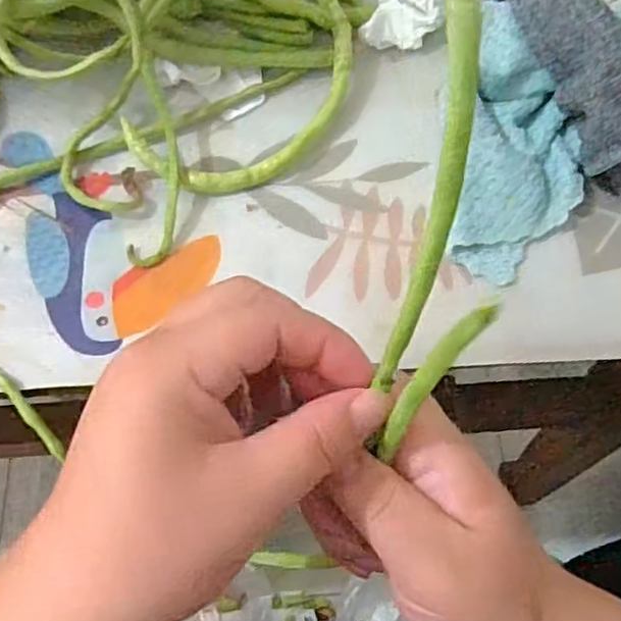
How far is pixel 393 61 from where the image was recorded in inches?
15.75

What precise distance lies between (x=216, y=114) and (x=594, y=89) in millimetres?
195

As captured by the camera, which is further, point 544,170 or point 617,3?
point 617,3

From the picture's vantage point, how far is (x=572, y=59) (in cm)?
34.5

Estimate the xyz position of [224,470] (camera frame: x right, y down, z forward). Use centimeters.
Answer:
(-2.2, 4.2, 17.3)

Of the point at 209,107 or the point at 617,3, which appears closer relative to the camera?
the point at 209,107

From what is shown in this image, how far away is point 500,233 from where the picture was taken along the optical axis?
34.2cm

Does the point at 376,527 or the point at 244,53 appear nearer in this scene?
the point at 376,527

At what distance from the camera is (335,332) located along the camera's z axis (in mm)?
199

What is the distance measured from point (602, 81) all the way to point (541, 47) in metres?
0.044

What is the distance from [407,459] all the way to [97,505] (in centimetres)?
9.6

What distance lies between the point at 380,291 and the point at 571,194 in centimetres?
11.2

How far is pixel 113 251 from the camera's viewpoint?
33.8cm

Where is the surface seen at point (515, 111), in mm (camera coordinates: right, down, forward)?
(110, -105, 368)

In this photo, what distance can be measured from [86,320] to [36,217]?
0.223ft

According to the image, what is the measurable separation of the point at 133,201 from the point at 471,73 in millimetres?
223

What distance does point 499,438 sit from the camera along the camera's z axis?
0.823 meters

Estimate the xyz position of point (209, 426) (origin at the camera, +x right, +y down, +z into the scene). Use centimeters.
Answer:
(-2.7, 3.1, 17.6)

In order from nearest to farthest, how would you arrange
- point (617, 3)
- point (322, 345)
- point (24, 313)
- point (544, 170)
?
point (322, 345)
point (24, 313)
point (544, 170)
point (617, 3)

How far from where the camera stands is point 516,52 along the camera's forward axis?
1.205ft

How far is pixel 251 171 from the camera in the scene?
0.353m

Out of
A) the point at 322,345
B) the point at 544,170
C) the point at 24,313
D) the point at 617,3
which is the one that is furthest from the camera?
the point at 617,3

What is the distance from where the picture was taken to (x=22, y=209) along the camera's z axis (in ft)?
1.146
